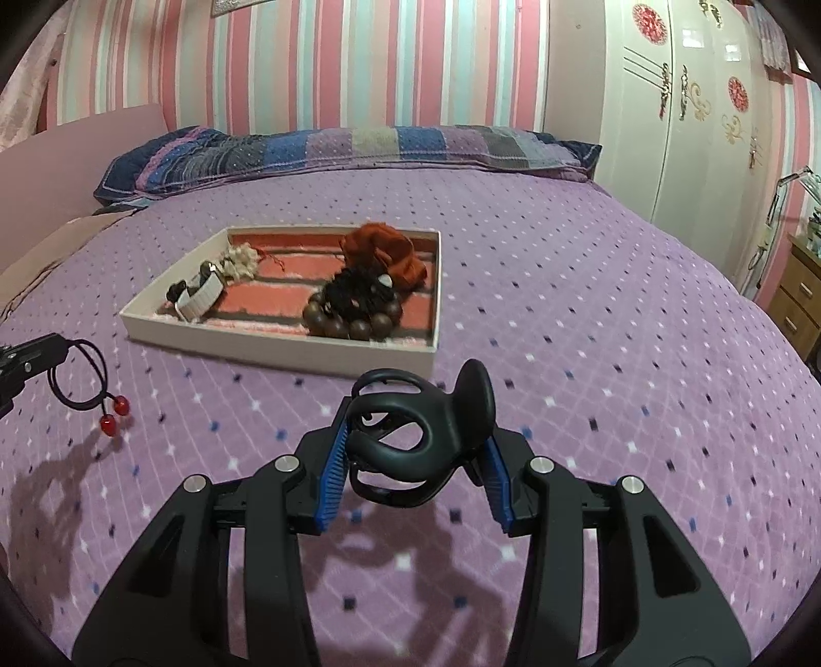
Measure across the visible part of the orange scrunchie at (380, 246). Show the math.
Physical size ≈ 9.1 cm
Opposite edges: (346, 235), (426, 273)
Apparent size = √((426 - 346)² + (273 - 235)²) = 89 px
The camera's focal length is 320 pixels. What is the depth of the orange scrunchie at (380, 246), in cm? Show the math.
Distance = focal length · physical size / apparent size = 320 · 9.1 / 89 = 32.7 cm
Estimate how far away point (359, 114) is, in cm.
138.9
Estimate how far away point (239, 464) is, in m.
0.16
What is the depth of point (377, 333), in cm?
26.6
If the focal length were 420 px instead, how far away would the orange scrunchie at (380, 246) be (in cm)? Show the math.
Distance = focal length · physical size / apparent size = 420 · 9.1 / 89 = 42.9 cm
